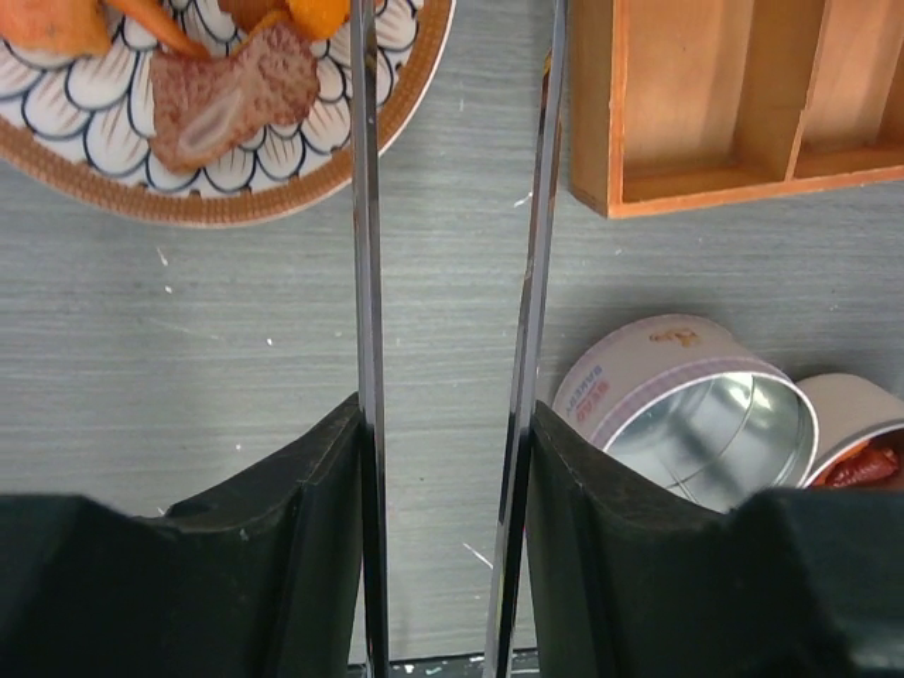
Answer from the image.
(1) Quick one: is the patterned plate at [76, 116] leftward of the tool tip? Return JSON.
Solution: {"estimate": true}
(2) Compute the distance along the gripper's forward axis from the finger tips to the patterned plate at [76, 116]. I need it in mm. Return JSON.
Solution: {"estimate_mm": 127}
